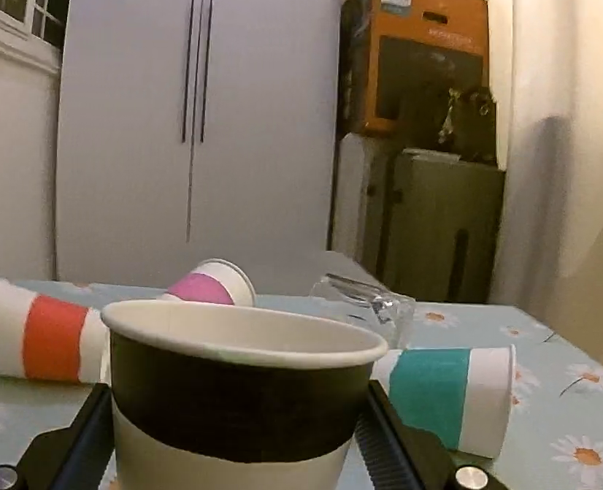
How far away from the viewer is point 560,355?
0.427 metres

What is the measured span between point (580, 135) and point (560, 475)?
907 millimetres

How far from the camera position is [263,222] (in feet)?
5.220

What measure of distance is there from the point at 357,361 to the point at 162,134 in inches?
60.09

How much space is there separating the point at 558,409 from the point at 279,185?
1.340 meters

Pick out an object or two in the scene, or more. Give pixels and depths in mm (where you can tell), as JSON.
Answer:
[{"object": "tall white wardrobe", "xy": [202, 73], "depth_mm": 1460}, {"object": "dark case", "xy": [443, 226], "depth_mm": 1148}, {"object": "black-banded cup", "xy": [239, 453], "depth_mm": 79}, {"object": "glass", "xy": [374, 307]}, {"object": "orange box", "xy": [428, 51], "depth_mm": 1274}]

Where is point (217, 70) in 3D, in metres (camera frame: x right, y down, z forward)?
(-0.274, -0.614, 1.467)

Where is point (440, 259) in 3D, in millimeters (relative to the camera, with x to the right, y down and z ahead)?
(374, 34, 1163)

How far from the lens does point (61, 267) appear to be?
59.02 inches

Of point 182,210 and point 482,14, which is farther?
point 182,210

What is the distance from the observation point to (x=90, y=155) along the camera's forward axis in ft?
4.744

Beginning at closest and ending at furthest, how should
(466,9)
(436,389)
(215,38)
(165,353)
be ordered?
(165,353), (436,389), (466,9), (215,38)

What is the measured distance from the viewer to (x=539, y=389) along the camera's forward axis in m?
0.349

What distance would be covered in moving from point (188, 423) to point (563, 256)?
41.14 inches

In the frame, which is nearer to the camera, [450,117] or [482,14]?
[450,117]

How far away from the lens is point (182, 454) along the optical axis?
7.9cm

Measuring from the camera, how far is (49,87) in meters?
1.347

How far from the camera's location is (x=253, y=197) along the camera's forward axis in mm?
1569
